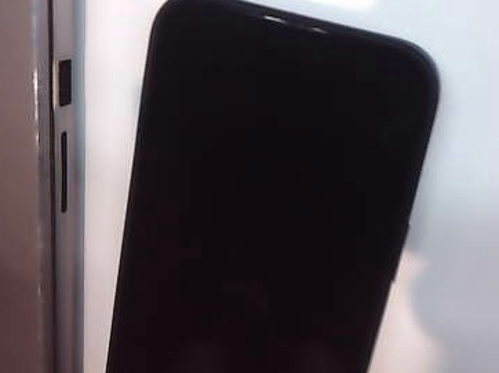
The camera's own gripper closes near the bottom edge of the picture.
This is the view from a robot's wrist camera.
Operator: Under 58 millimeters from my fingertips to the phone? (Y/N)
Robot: N.
